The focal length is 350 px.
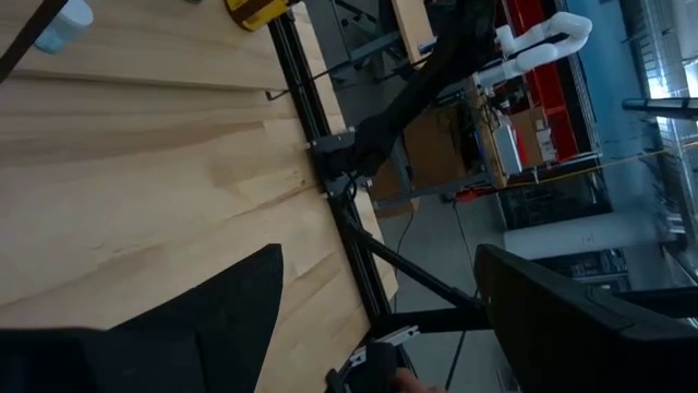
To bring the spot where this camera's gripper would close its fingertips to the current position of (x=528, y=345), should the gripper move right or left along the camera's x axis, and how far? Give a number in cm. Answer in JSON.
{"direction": "right", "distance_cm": 3.0}

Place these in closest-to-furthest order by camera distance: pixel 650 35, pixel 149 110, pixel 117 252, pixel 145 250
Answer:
1. pixel 117 252
2. pixel 145 250
3. pixel 149 110
4. pixel 650 35

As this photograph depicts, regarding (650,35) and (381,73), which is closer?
(381,73)

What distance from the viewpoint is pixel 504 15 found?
12.184 ft

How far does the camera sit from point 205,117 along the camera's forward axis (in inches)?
20.44

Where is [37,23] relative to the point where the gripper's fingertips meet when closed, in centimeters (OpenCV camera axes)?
(-23.3, -14.4, 13.9)

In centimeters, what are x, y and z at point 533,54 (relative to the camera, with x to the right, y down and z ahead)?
(102.5, -81.9, 196.6)

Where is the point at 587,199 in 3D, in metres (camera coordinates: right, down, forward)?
(3.527, -0.011, 5.235)

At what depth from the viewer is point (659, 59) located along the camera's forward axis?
165.20 inches

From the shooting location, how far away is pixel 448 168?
243.2 centimetres

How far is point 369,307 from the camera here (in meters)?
0.780

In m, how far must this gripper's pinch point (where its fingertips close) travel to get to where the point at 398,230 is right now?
3.129

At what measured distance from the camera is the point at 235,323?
0.072 meters

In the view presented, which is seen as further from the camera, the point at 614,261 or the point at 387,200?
the point at 614,261

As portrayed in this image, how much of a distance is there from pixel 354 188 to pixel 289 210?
7.65 inches

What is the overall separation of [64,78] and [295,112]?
16.38 inches

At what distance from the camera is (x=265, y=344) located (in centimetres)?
9.2

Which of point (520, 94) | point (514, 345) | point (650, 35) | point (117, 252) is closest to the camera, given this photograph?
point (514, 345)

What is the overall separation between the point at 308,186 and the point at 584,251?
5.979 meters

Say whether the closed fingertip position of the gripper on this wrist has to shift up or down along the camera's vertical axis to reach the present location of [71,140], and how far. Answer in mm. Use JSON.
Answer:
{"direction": "up", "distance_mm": 81}

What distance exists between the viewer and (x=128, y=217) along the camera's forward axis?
1.290 ft

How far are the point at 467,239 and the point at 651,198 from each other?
2586mm

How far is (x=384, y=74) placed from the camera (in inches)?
136.76

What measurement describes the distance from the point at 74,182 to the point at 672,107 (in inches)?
223.66

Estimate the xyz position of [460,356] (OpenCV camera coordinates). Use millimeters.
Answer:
(1150, 1642, 3691)

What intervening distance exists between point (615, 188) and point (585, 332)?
6180 mm

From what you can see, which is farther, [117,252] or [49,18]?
[117,252]
